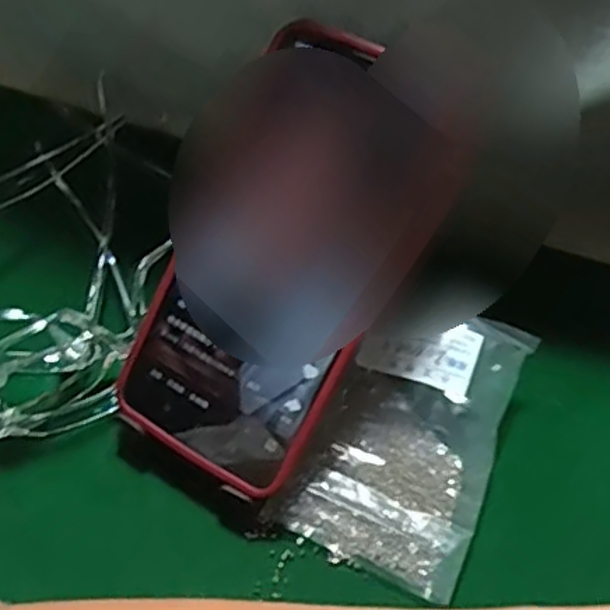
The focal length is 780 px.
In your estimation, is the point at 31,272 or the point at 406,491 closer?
the point at 406,491

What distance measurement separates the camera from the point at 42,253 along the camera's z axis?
15.47 inches

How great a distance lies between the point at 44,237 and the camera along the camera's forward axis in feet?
1.27

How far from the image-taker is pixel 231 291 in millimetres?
301

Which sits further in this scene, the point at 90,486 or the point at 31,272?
the point at 31,272

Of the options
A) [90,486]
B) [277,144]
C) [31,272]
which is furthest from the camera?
[31,272]

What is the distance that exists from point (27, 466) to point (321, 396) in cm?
13.3

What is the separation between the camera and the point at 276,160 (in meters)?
0.30

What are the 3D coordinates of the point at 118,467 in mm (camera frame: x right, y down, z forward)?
(-78, 68, 326)

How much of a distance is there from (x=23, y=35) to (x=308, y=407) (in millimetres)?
313

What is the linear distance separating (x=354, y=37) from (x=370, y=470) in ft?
0.56

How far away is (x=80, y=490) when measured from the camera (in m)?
0.33

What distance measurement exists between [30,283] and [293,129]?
0.591ft

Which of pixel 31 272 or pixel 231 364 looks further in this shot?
pixel 31 272

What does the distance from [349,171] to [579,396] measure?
0.509 feet

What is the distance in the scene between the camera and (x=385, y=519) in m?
0.31

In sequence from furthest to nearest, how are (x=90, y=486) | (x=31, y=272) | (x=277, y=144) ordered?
(x=31, y=272)
(x=90, y=486)
(x=277, y=144)

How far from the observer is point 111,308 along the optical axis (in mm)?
365

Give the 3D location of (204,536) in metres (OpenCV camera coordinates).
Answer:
(-0.040, 0.092, 0.312)

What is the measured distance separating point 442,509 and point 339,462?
0.04 meters

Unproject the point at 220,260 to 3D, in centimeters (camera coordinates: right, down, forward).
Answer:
(-3.3, -1.7, 30.2)

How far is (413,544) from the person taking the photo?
30.4 centimetres

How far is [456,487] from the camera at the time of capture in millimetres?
317
